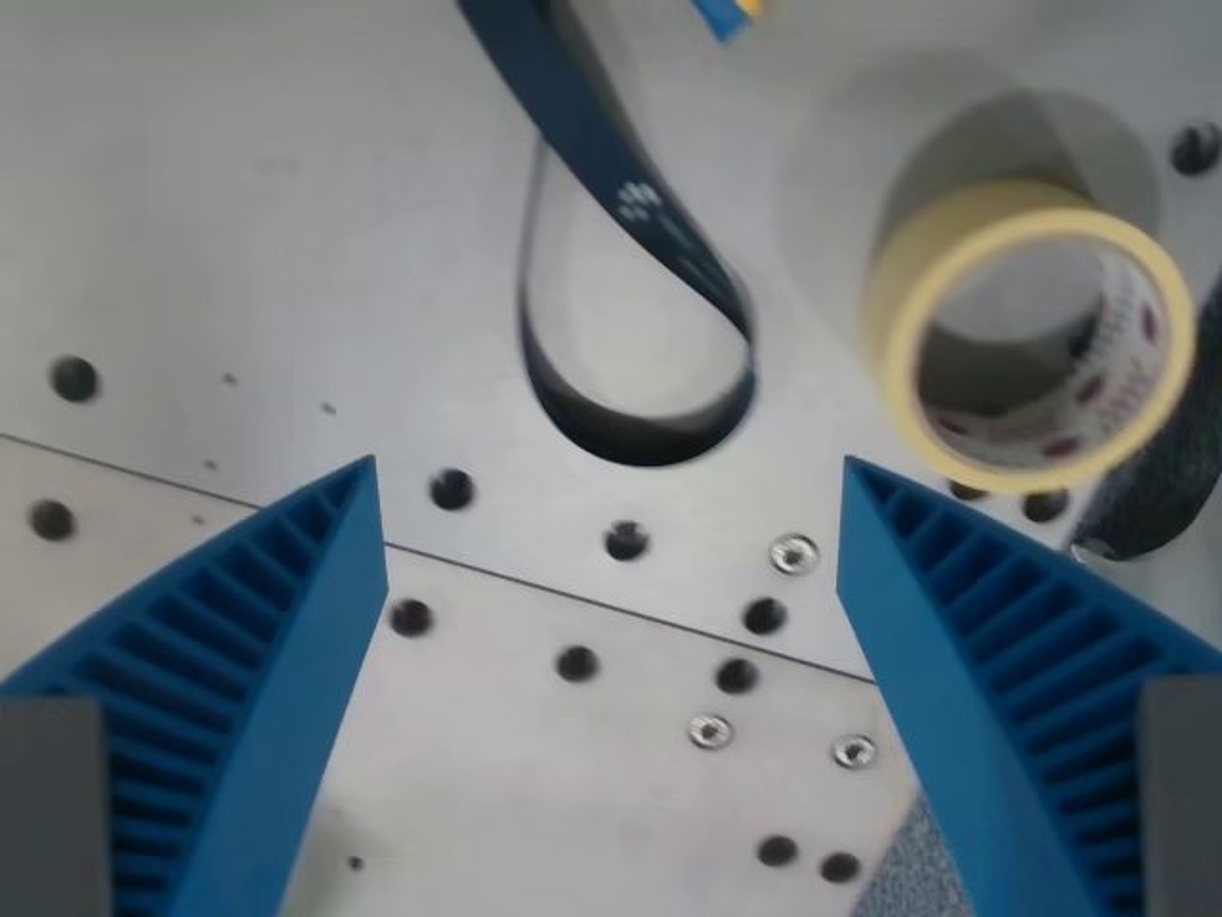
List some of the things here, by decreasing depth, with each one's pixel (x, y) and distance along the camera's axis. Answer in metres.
small metal screw: [848, 751]; 0.505 m
small metal screw: [709, 732]; 0.501 m
small metal screw: [793, 554]; 0.464 m
yellow masking tape roll: [1133, 373]; 0.394 m
dark blue lanyard strap: [520, 39]; 0.369 m

